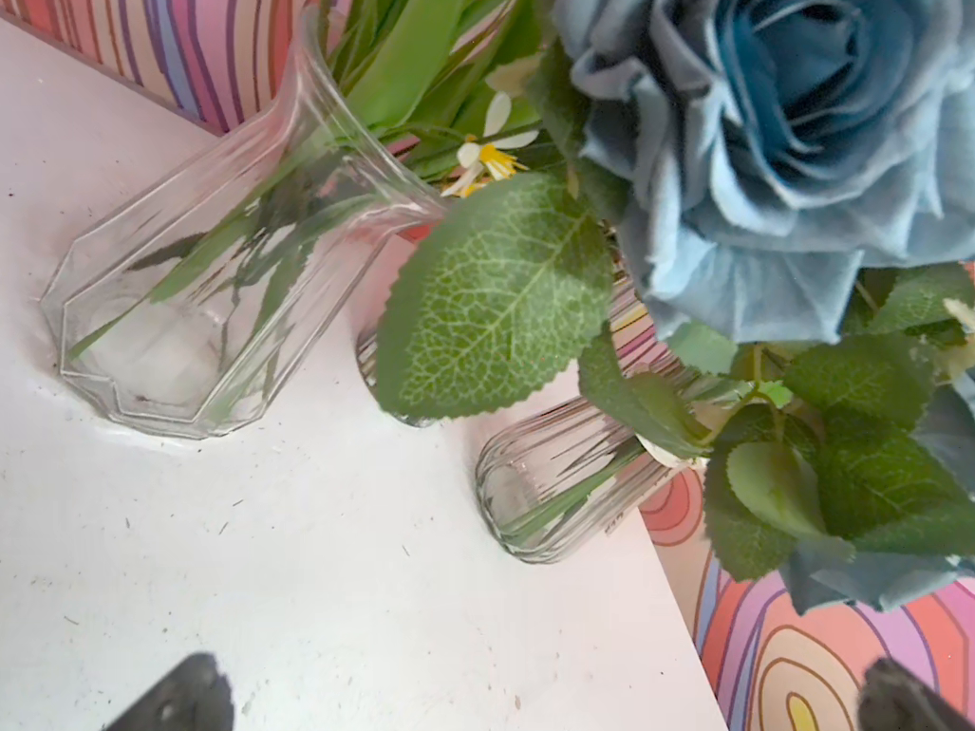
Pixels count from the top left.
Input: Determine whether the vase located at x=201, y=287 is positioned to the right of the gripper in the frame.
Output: nope
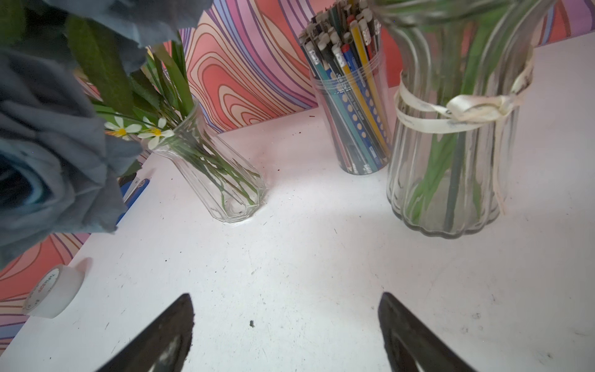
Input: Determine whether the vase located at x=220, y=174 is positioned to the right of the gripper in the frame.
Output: nope
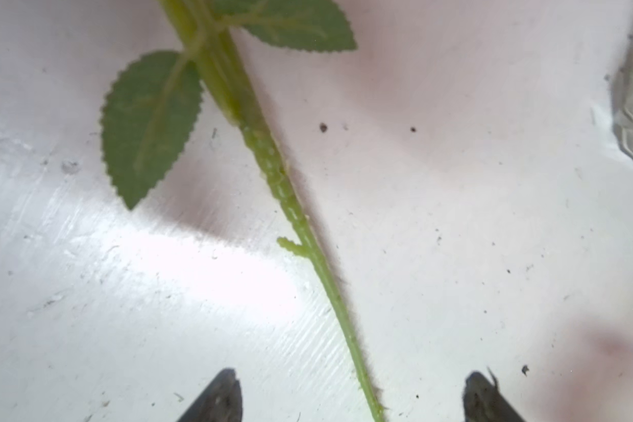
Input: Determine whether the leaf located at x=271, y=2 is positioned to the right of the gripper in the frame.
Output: nope
